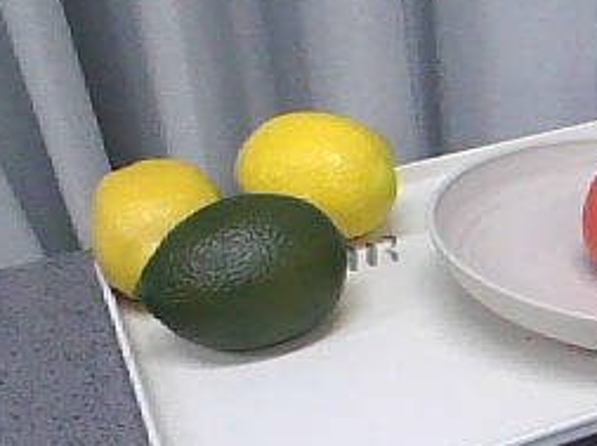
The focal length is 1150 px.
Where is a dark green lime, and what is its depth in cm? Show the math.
Position in the image: (251, 272)
Opposite edges: (145, 272), (345, 272)
Size in the image = 345 - 145 = 200 px
True size ~ 8.1 cm
Distance from the camera = focal length * true size / size in the image = 1150 * 8.1 / 200 = 46.6 cm
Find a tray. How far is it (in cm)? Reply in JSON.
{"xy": [418, 390], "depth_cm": 46.0}
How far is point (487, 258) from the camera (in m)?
0.55
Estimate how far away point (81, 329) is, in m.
0.53
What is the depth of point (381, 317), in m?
0.51
